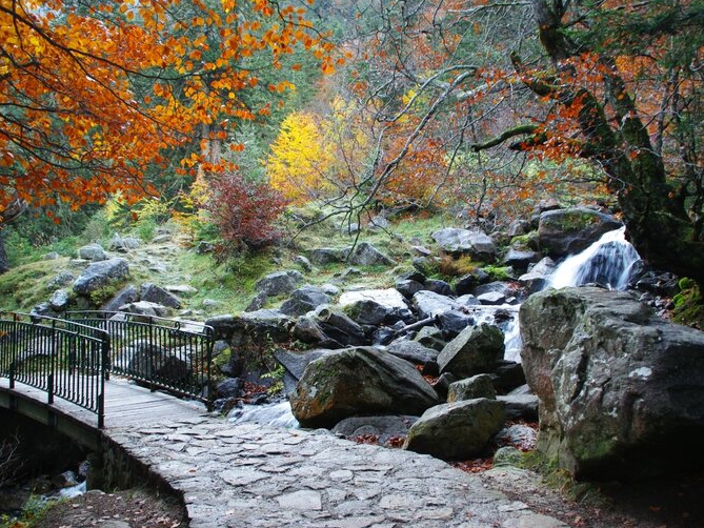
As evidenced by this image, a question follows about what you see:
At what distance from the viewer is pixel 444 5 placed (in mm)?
11309

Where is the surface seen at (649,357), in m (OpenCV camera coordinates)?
(2.08, 0.65, 3.89)

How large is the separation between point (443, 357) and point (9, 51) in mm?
7010

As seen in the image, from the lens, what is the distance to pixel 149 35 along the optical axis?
618 cm

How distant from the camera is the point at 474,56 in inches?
396

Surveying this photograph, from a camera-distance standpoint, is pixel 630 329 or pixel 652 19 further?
pixel 652 19

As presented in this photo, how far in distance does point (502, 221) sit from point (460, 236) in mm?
1701

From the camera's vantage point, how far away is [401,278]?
592 inches

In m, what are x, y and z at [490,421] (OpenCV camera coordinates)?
(1.50, 1.69, 6.02)

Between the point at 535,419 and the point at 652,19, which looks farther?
the point at 535,419

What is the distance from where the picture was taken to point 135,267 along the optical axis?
16535 mm

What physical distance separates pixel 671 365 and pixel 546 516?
4.52 feet

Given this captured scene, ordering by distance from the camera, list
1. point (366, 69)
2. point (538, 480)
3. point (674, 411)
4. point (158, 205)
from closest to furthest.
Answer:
point (674, 411) < point (538, 480) < point (366, 69) < point (158, 205)

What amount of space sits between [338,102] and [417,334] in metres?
10.2

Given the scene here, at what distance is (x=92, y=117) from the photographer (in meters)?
5.71

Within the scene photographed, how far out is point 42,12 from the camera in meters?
7.54

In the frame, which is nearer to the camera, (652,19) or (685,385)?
(685,385)

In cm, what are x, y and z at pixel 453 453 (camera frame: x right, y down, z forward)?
(106, 198, 584)

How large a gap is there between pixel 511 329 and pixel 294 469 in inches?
285

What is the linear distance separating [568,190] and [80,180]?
32.4 ft

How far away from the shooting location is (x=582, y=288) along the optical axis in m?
5.71

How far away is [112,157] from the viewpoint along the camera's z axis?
6.59m

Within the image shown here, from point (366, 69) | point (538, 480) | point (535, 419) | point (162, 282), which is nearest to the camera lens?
point (538, 480)
